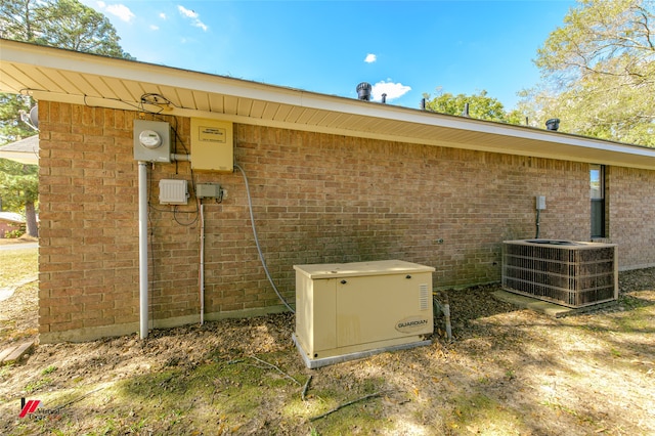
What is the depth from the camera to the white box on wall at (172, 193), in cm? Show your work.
Edge pixels: (158, 195), (189, 195)
True span across the line of sight ≈ 35.2 cm
Span in the image = 189 − 158 = 31 px
Focal length ≈ 250 px
Distance from the camera = focal length × true span / span in the image = 250 × 35.2 / 31 = 283.9 cm
